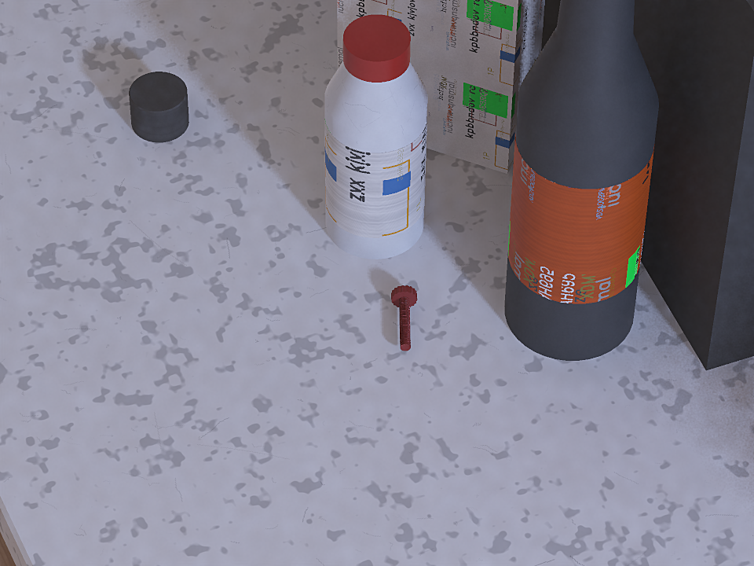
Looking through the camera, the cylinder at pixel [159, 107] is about 136 cm away.
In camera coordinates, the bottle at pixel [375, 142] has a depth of 127 cm.
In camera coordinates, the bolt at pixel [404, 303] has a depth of 130 cm.
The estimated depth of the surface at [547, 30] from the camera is 137 cm.
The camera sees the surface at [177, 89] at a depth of 137 cm.
